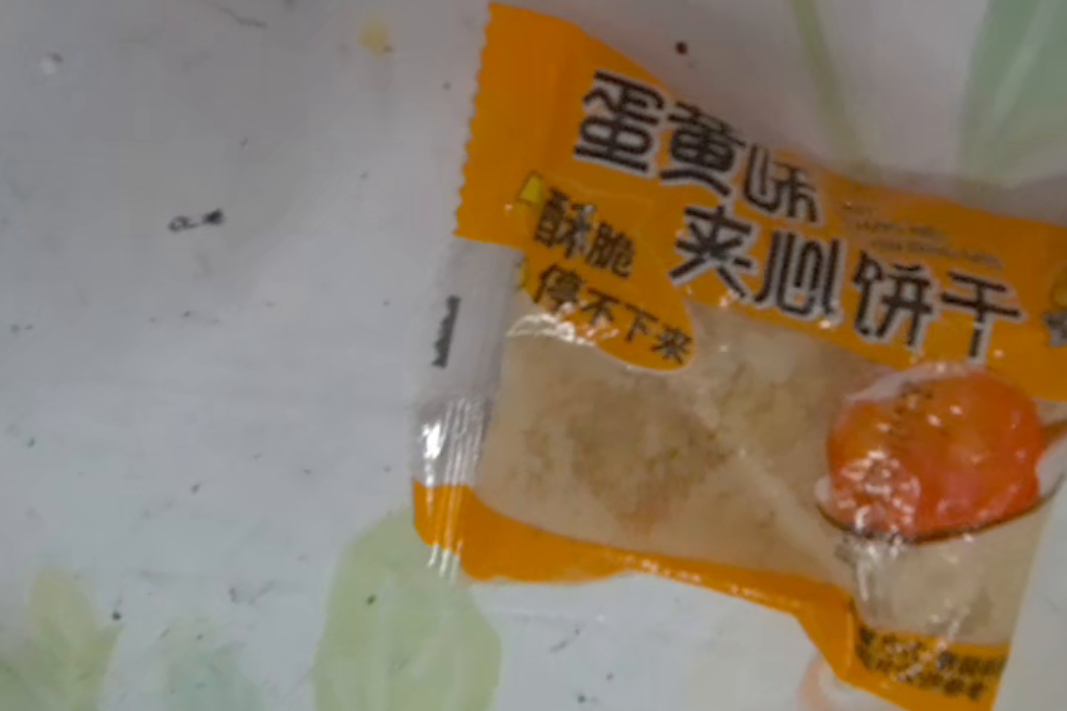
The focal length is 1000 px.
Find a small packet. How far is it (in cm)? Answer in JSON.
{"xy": [772, 367], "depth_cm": 13.4}
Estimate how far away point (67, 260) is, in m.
0.154
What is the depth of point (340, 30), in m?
0.144
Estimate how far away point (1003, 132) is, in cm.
14.7
